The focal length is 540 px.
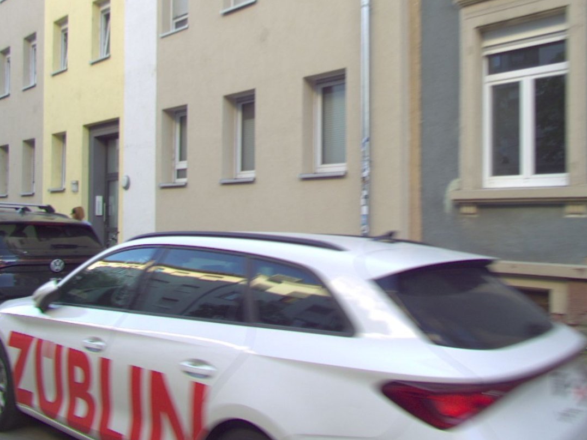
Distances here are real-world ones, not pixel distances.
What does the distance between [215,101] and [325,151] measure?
2305mm

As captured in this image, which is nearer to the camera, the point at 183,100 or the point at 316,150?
the point at 316,150

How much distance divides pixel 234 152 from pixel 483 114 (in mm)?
4355

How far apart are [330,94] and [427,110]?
190cm

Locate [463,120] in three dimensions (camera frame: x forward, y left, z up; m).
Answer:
(6.23, -1.99, 1.13)

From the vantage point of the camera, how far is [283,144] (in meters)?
8.06

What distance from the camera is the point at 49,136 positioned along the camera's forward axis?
44.8 feet

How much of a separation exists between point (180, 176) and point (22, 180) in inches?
262

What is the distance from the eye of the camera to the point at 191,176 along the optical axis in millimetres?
9598

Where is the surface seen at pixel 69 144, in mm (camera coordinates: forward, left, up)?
(12898, 5226, 1735)

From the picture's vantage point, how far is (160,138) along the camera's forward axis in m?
10.3

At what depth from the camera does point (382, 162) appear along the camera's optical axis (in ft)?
22.5

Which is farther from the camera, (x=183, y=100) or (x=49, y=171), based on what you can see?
(x=49, y=171)

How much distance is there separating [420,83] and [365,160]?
1159 mm

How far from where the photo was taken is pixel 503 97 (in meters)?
6.22

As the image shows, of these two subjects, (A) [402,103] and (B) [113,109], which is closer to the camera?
(A) [402,103]

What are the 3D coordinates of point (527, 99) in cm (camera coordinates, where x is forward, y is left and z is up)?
(599, -264, 132)

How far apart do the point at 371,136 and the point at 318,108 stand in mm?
1375

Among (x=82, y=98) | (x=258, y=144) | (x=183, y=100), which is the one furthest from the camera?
(x=82, y=98)

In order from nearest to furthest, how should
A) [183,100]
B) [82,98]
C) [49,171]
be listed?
1. [183,100]
2. [82,98]
3. [49,171]

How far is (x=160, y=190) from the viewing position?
10.3 meters

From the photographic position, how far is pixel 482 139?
6.18 m

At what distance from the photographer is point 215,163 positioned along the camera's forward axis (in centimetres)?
912
